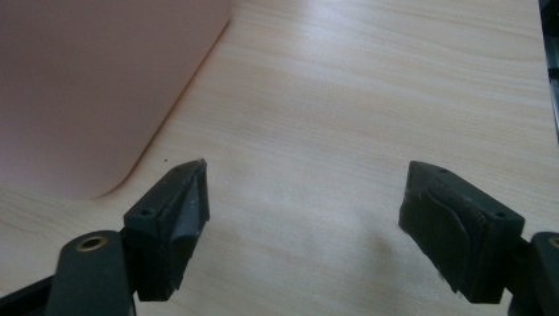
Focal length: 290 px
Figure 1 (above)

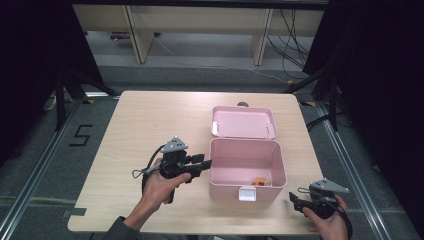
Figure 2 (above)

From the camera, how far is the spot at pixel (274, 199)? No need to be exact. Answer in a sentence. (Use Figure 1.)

It's about 16 centimeters away.

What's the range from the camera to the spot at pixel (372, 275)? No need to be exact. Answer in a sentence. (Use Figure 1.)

I'd say 14 centimeters.

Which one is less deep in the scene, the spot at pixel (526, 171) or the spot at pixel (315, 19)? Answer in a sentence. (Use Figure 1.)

The nearer one is the spot at pixel (526, 171).

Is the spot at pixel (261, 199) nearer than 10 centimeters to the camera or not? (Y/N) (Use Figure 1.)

N

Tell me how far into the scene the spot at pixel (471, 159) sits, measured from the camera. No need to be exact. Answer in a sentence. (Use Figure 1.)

That's 16 centimeters.

